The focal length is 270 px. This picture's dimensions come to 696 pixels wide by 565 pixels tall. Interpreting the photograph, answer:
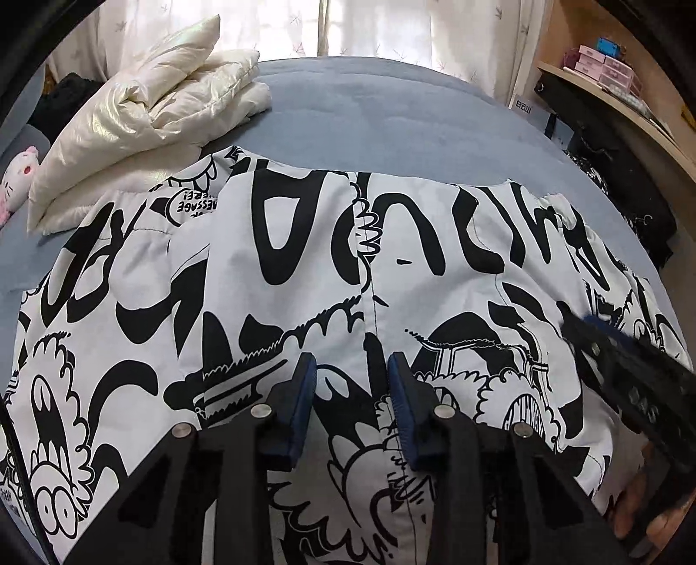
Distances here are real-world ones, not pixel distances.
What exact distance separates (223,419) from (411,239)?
0.13 meters

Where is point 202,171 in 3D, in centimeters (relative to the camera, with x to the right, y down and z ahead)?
(-10.9, -9.3, 16.6)

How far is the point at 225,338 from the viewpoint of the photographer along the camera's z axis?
0.329 ft

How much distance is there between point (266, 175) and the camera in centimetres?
13.8

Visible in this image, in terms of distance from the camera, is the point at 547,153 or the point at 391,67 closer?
the point at 547,153

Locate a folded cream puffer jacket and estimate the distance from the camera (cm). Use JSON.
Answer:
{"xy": [152, 121], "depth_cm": 15.6}

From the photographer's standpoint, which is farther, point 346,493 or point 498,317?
point 498,317

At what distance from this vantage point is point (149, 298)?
0.394ft

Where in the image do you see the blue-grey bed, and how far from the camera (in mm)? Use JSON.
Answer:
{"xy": [391, 108], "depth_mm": 306}

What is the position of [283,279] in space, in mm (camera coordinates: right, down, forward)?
(-29, -7, 120)

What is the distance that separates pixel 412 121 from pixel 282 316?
30.5 cm

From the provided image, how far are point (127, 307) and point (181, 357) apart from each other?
0.05 m

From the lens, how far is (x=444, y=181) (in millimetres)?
205

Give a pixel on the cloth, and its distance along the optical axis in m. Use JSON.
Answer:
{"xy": [537, 290], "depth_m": 0.125}

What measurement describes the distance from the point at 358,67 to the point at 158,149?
0.62 m

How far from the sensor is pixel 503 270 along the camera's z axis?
0.428 ft

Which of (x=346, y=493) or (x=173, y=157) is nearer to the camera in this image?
(x=346, y=493)

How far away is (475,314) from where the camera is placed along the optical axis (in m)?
0.12

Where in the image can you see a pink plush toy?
(20, 183)

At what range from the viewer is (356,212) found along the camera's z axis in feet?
0.49

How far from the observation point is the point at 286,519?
0.07m
